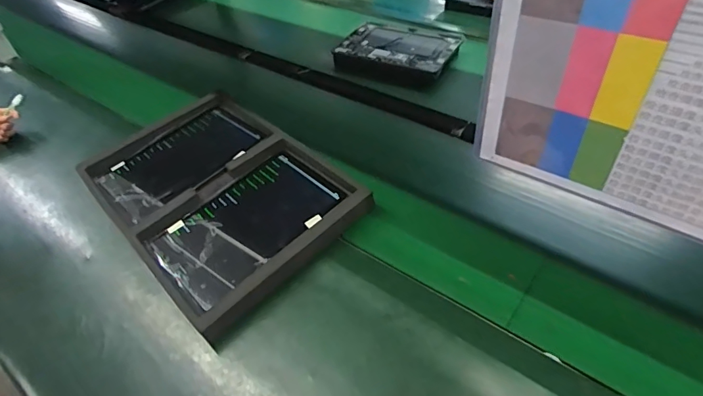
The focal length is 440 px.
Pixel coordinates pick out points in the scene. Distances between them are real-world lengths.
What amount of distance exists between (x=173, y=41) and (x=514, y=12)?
1168 millimetres

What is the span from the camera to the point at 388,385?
485 millimetres

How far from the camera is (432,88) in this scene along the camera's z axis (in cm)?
92.4

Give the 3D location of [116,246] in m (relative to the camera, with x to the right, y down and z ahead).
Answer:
(-0.356, 0.073, 0.663)

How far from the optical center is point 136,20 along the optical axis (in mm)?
1269

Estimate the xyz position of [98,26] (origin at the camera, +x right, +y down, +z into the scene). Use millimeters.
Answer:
(-755, -510, 1305)

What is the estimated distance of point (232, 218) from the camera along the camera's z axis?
65.6cm

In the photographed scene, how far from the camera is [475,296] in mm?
560

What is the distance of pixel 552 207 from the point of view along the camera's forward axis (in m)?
0.632

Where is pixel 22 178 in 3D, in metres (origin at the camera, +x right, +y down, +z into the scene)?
(-0.603, -0.035, 0.801)

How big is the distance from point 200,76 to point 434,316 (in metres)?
1.011

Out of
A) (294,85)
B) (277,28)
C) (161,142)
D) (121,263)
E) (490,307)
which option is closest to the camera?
(490,307)

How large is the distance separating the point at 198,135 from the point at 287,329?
0.430m

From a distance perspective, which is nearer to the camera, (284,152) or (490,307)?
(490,307)

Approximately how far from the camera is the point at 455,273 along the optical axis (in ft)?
1.927

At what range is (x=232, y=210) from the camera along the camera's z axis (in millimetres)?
667

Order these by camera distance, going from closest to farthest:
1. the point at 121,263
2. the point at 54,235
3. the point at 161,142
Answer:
the point at 121,263 < the point at 54,235 < the point at 161,142

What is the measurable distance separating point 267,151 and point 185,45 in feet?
2.268

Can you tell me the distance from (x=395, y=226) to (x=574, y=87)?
37.0cm

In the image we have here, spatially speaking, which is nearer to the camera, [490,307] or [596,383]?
[596,383]

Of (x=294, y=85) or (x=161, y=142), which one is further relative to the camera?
(x=294, y=85)

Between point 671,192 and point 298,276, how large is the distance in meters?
0.425

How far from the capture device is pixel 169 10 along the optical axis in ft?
4.254
